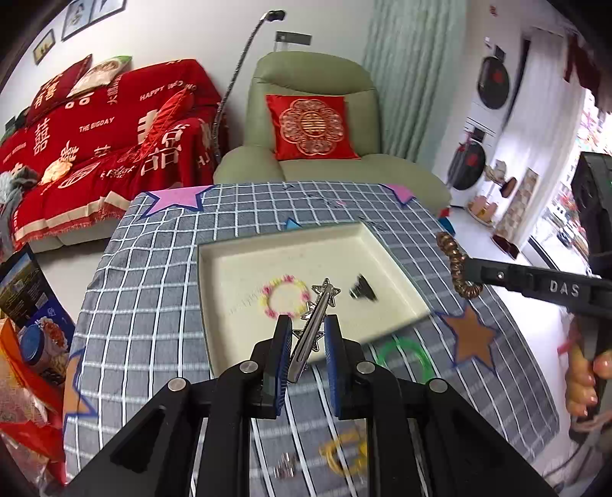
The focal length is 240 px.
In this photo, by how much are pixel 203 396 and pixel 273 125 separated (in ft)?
3.856

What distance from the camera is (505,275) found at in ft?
0.424

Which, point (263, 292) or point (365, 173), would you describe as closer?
point (263, 292)

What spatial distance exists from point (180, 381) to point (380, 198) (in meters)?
0.604

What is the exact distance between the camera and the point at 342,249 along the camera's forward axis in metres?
0.407

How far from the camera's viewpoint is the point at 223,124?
48.08 inches

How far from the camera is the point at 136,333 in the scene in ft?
0.779

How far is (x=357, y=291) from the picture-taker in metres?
0.328

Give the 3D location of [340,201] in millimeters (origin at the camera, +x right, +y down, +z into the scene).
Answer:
(73, -138, 529)

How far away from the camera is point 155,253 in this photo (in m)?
0.341

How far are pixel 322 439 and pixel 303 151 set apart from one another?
3.411 ft

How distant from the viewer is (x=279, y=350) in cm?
8.3

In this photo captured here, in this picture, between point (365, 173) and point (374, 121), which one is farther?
point (374, 121)

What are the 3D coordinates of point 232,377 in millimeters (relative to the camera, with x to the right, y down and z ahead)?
(-25, 37, 67)

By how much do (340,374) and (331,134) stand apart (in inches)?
44.55

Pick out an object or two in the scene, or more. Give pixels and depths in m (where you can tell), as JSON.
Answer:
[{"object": "yellow hair tie", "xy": [344, 453]}, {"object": "small silver charm", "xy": [285, 466]}, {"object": "silver star hair clip", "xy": [319, 310], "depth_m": 0.135}, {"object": "green armchair", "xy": [312, 71], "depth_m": 0.978}, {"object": "cream tray", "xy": [230, 302], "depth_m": 0.296}, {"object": "checked tablecloth", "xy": [145, 298], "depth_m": 0.278}]

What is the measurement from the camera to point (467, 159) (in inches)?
59.87

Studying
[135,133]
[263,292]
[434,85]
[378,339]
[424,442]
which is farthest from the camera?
[135,133]
